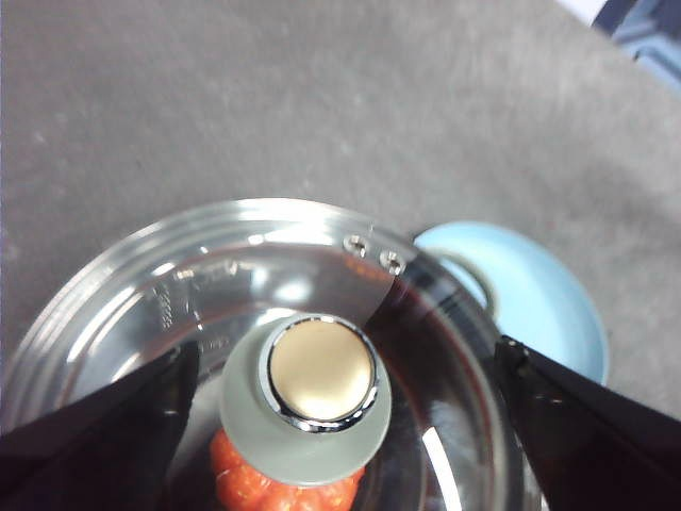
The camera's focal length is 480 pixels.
Side to side, the width of the knob near (319, 372) is about 2.7 inches.
The knob near (319, 372) is at a depth of 7.1 inches.
